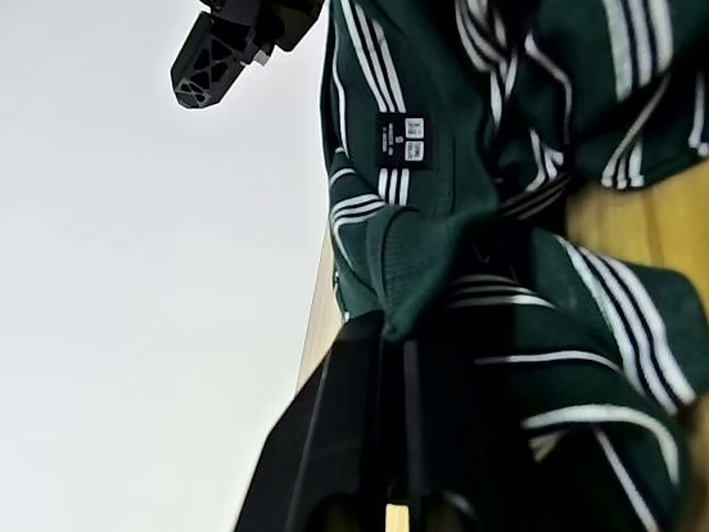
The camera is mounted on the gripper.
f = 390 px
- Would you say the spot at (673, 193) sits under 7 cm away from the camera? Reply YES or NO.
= NO.
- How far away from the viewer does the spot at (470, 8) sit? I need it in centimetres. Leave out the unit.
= 9.1
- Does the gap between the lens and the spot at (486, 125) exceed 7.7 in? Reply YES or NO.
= NO.
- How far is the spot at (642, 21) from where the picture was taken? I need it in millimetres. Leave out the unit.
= 81
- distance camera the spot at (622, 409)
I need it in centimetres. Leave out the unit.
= 6.6
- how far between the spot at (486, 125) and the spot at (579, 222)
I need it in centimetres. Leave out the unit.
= 4.9
